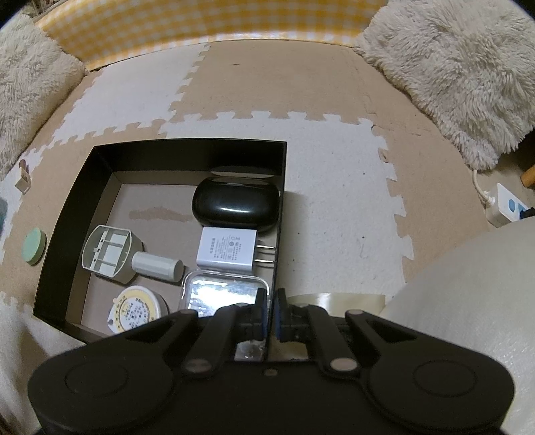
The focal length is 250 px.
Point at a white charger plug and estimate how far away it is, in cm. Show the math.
Position in the image: (229, 249)
Endpoints: (234, 270), (237, 228)
Size in pixels = √((237 - 234)² + (270 - 228)²) = 42 px
True size ≈ 3.4 cm
Distance = focal length × true size / size in pixels = 250 × 3.4 / 42 = 20.2 cm
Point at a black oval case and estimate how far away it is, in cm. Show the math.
Position in the image: (236, 204)
Endpoints: (192, 197), (279, 209)
Size in pixels = √((279 - 192)² + (209 - 197)²) = 88 px
True size ≈ 7.9 cm
Distance = focal length × true size / size in pixels = 250 × 7.9 / 88 = 22.4 cm
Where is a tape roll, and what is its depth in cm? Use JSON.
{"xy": [338, 299], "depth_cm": 19.9}
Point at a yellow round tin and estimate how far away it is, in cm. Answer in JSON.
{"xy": [135, 313], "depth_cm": 17.6}
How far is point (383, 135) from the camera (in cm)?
28.9
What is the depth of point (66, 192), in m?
0.26
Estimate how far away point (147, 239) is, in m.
0.22
